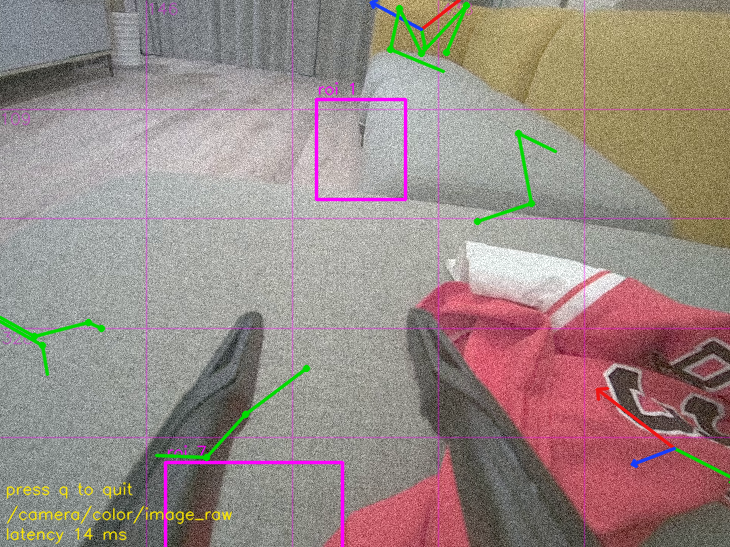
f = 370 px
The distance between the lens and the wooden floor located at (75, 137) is 1483 mm.
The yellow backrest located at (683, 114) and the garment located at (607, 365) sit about 871 mm from each other.
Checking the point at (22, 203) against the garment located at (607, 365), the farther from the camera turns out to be the point at (22, 203).
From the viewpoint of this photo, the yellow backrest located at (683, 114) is 801 mm away.
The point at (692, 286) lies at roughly 376 mm from the camera.
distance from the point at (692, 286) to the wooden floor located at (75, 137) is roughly 2001 mm
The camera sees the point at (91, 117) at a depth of 1724 mm.
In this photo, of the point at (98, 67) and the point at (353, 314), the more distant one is the point at (98, 67).
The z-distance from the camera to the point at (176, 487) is 55 mm.
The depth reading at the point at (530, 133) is 938 mm.
